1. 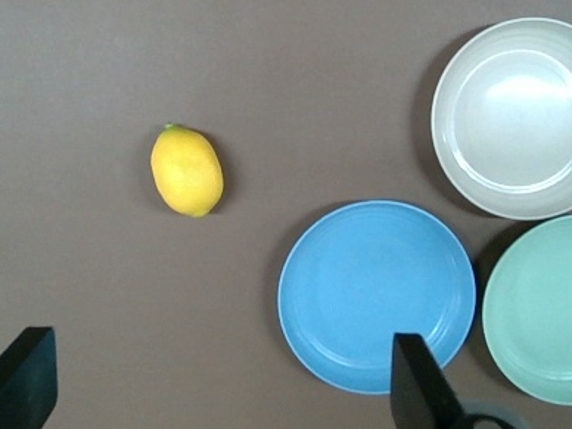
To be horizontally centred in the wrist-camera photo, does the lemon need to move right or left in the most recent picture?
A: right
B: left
A
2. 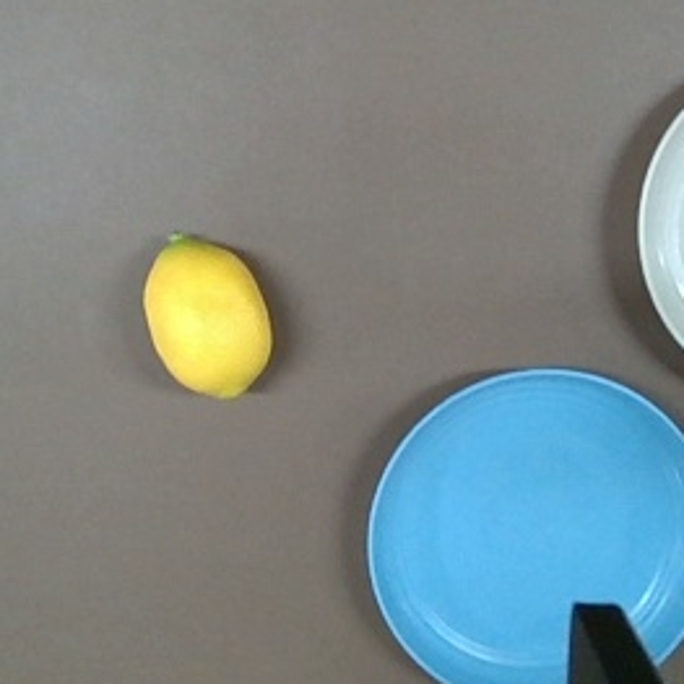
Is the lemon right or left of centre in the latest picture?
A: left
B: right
A
